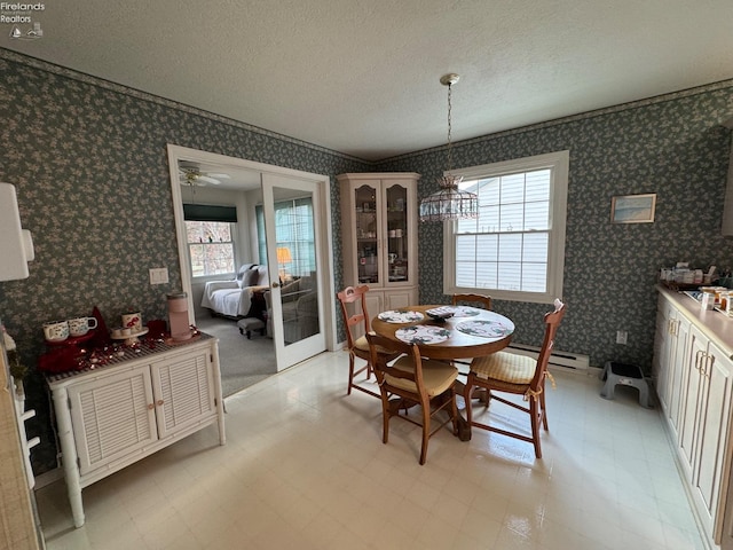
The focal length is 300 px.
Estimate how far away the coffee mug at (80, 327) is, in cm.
185.3
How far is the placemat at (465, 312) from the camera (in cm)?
270.5
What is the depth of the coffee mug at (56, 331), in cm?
174.7
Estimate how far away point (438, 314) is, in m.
2.504
